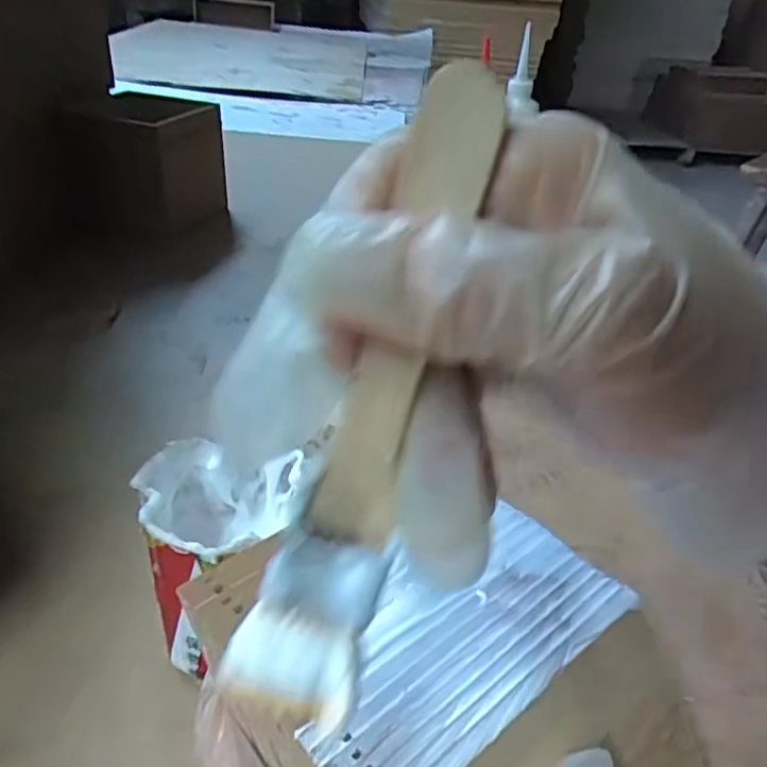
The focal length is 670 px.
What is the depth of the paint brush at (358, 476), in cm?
13.9
